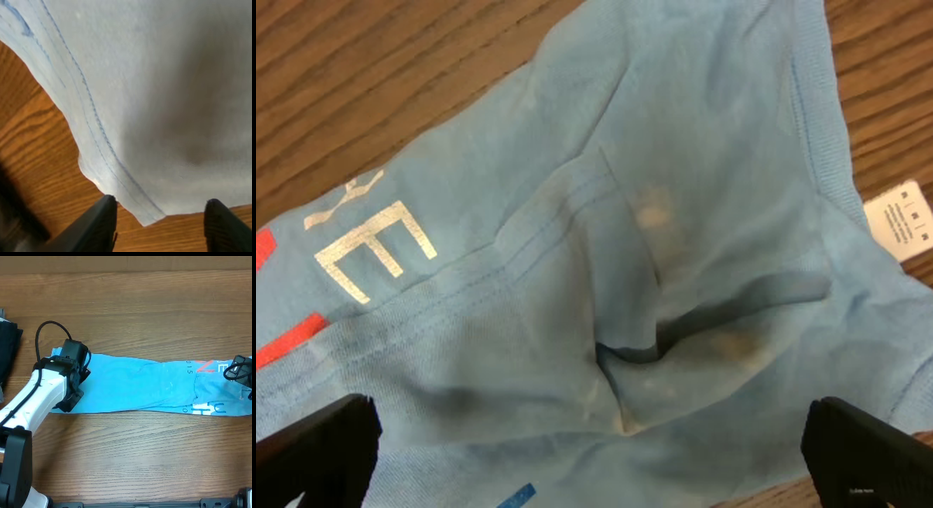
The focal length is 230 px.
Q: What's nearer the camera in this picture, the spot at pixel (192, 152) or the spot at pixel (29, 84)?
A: spot at pixel (192, 152)
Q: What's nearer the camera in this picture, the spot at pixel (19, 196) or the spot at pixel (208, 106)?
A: spot at pixel (208, 106)
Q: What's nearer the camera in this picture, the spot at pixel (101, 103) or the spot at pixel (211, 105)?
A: spot at pixel (211, 105)
